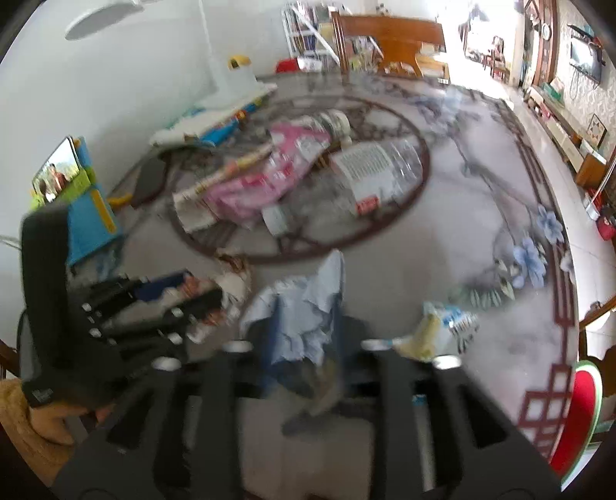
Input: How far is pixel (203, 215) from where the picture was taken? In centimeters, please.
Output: Roughly 28.2 centimeters
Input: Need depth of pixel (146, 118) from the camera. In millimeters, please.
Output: Roughly 469 millimeters
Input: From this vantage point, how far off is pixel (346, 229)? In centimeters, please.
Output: Roughly 24.0 centimeters
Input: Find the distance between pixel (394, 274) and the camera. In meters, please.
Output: Roughly 0.202 meters
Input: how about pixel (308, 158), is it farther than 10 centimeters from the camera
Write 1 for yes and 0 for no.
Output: 1
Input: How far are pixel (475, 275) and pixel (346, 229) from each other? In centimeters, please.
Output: Roughly 14.0 centimeters
